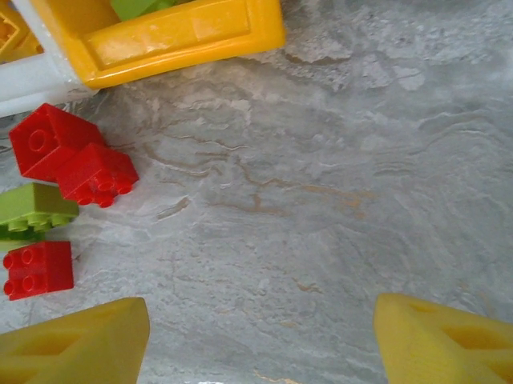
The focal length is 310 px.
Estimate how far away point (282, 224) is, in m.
0.168
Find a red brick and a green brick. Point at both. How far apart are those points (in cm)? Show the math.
Red brick: pixel (36, 270), depth ≈ 19.0 cm
Green brick: pixel (32, 210), depth ≈ 18.2 cm
Difference across the image ≈ 3.7 cm
Depth difference = 19.0 - 18.2 = 0.8 cm
Straight-line distance = sqrt(difference across the image^2 + depth difference^2) = sqrt(3.7^2 + 0.8^2) = 3.8 cm
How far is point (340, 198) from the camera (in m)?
0.161
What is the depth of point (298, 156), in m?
0.171
